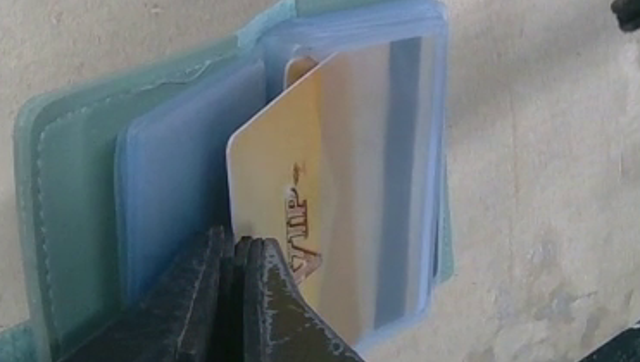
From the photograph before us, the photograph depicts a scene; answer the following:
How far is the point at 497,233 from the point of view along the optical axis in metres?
0.270

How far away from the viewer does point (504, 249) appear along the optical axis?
27.3 centimetres

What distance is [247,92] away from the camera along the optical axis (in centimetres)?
14.9

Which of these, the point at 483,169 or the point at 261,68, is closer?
the point at 261,68

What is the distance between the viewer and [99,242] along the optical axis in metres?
0.120

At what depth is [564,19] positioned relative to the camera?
0.862 ft

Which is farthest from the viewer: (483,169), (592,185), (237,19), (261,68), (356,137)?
(592,185)

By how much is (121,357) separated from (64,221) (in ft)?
0.125

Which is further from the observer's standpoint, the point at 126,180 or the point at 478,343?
the point at 478,343

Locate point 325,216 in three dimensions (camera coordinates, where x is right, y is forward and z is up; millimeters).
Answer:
(1, 170, -8)

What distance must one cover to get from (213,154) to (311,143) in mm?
28

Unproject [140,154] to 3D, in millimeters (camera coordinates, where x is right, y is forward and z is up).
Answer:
(-30, 124, 5)

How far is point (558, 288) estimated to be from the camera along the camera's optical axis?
29.0 cm

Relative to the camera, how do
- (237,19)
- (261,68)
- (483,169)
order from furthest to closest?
(483,169) > (237,19) > (261,68)

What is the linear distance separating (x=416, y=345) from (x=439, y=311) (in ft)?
0.047

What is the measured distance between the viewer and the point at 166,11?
200 mm

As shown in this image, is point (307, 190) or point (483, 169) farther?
point (483, 169)

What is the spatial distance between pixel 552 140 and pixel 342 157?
128 millimetres

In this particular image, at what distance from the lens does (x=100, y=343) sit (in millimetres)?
88

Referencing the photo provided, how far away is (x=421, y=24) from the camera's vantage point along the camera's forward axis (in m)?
0.182

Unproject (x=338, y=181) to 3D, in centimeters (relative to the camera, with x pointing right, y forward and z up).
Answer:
(0.4, 17.1, 0.0)

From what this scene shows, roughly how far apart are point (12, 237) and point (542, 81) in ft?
0.595

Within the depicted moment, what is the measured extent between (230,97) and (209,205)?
22 mm
